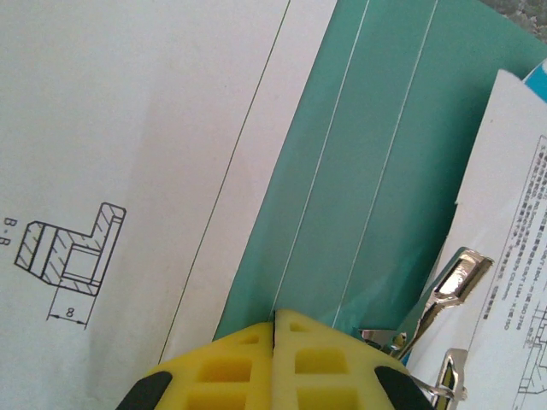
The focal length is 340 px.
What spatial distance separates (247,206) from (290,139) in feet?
0.068

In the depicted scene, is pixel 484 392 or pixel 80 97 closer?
pixel 80 97

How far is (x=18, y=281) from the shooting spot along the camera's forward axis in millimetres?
74

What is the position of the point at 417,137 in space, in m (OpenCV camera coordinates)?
(0.045, -0.021, 0.103)

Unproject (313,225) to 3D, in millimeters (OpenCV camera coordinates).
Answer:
(12, 5, 95)

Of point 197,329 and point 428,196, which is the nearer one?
point 197,329

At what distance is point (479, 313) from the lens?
0.363 ft

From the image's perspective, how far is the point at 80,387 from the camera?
0.079m

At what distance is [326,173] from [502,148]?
0.058m

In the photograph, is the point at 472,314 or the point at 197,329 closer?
the point at 197,329

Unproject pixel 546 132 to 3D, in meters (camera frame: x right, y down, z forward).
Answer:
(0.092, -0.024, 0.110)

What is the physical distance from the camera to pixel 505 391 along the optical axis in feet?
0.402

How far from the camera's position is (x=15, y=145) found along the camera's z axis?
0.226 ft

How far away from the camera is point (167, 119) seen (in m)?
0.077

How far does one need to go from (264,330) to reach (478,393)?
0.090 meters

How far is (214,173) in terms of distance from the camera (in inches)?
3.25

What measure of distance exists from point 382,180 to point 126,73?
2.91 inches

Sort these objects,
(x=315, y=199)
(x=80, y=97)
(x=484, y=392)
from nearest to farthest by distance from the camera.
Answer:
(x=80, y=97)
(x=315, y=199)
(x=484, y=392)

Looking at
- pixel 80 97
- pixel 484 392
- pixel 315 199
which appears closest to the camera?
pixel 80 97

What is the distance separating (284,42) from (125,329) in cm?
8.1

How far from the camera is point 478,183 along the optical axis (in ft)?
0.332

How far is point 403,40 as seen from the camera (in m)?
0.096
